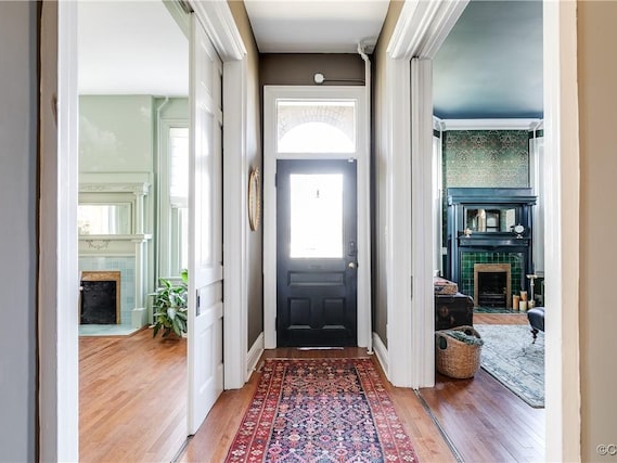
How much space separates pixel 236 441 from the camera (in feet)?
6.77

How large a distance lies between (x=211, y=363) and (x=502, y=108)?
18.8ft

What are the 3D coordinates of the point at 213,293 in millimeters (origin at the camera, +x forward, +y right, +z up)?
(2585, -644, -418)

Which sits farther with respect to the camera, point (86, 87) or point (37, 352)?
point (86, 87)

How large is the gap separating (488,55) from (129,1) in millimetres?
3525

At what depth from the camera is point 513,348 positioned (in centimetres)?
392

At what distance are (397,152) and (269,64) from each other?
6.14ft

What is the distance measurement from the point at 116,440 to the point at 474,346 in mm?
2545

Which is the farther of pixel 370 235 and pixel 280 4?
pixel 370 235

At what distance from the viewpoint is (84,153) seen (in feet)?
16.1

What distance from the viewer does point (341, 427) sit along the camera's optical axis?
220 cm

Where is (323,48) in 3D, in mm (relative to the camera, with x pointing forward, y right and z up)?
(3724, 151, 1800)

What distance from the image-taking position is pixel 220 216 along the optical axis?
2.78 m

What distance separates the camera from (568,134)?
867 mm

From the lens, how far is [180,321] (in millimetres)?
4240

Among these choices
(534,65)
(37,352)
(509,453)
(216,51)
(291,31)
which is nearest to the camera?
(37,352)

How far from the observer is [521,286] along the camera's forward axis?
6488 millimetres

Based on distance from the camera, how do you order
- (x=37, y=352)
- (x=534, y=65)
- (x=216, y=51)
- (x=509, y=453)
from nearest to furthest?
(x=37, y=352)
(x=509, y=453)
(x=216, y=51)
(x=534, y=65)

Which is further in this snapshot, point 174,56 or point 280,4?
point 174,56

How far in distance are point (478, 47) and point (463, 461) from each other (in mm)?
3783

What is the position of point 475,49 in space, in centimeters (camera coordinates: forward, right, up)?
(392, 175, 190)

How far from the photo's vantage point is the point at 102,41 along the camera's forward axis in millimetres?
3659

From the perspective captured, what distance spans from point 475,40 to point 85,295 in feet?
17.8
